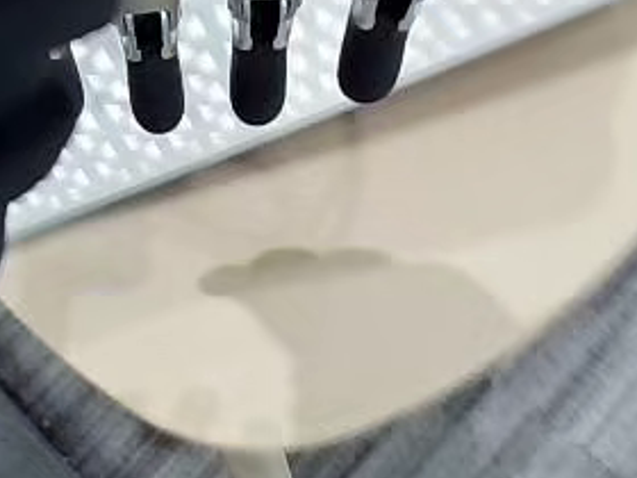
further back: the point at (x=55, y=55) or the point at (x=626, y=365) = the point at (x=626, y=365)
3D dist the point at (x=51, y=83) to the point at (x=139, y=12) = 9 centimetres
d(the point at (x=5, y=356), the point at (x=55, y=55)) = 76 centimetres
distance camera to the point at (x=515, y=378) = 70 centimetres
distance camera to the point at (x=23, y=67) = 6 centimetres
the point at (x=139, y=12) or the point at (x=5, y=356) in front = the point at (x=139, y=12)
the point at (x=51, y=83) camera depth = 6 centimetres
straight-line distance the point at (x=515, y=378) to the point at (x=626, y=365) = 9 centimetres
